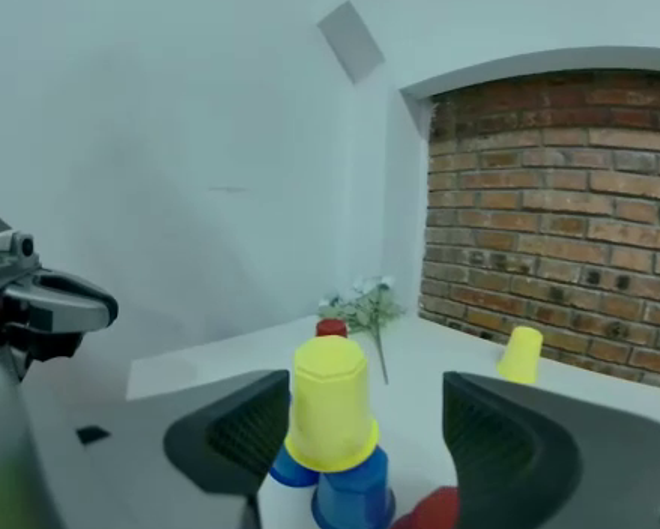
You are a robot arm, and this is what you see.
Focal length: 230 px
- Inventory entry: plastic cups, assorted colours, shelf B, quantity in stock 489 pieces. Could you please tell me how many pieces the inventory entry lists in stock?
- The entry lists 489 pieces in stock.
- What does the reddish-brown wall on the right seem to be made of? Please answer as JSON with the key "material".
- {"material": "brick"}
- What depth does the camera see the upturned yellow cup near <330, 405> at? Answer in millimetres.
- 75 mm.
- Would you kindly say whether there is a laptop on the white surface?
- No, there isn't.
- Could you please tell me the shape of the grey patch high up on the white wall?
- Roughly rectangular
